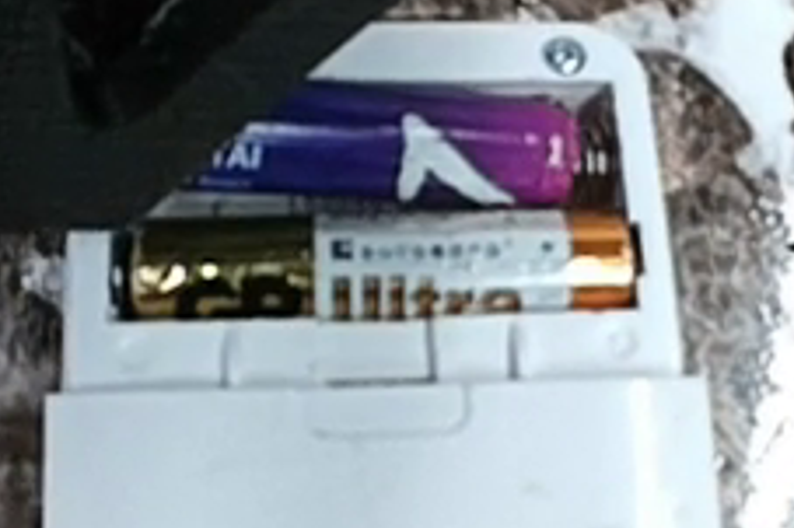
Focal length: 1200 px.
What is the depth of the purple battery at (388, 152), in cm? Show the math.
Physical size ≈ 1.0 cm
Edges: (386, 199), (393, 84)
Apparent size = sqrt((393 - 386)^2 + (199 - 84)^2) = 115 px
Distance = focal length * physical size / apparent size = 1200 * 1.0 / 115 = 10.4 cm
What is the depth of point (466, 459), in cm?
9.3
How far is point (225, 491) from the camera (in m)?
0.091
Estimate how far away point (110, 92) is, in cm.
8.4
